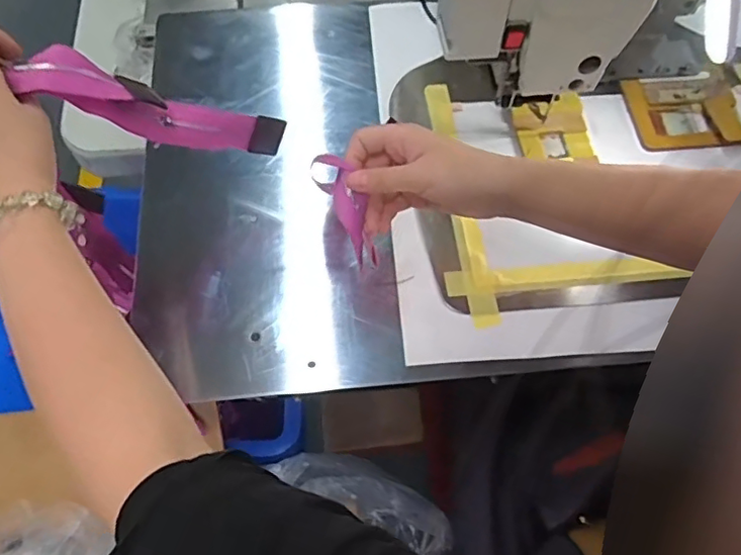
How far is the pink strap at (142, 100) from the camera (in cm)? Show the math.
Endpoints: (6, 63), (273, 155)
Physical size: about 21.1 cm
Size in pixels = sqrt((273 - 6)^2 + (155 - 63)^2) = 282 px
Focal length: about 580 px
Depth = focal length * physical size / size in pixels = 580 * 21.1 / 282 = 43.4 cm
